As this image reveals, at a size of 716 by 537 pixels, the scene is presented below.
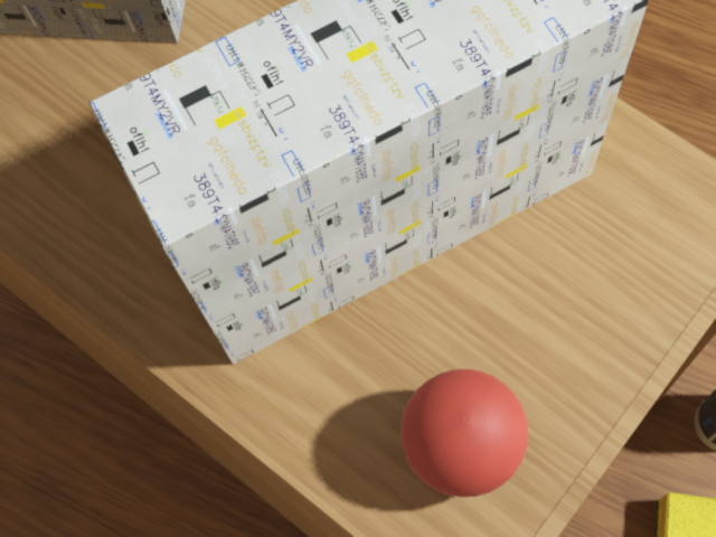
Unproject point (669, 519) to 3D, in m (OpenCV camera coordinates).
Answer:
(0.246, 0.199, 0.863)

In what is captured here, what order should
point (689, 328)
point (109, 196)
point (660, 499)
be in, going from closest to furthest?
point (689, 328) → point (109, 196) → point (660, 499)

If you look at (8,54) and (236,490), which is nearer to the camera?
(8,54)

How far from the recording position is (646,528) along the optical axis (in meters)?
0.90

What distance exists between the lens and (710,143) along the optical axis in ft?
3.35

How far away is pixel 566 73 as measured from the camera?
0.44m

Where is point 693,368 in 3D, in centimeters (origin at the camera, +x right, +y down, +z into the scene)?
(29.0, 8.7, 94.7)

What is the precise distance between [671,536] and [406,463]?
16.85 inches

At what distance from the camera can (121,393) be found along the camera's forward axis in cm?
96.8

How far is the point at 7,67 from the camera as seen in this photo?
0.60m

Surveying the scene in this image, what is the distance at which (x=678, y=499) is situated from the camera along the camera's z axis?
0.87 m

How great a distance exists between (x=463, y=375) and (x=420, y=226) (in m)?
0.07

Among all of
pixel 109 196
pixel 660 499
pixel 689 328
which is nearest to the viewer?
pixel 689 328

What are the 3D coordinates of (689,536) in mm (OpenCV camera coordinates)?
(261, 211, 858)

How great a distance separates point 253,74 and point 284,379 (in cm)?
17.4

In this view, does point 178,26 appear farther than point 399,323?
Yes

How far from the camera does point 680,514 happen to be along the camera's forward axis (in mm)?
864

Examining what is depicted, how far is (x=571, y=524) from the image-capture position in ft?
2.97

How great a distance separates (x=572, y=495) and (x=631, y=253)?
0.410 ft

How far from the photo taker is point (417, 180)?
17.90 inches

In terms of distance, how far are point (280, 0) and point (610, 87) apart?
0.710ft

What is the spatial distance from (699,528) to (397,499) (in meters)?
0.44
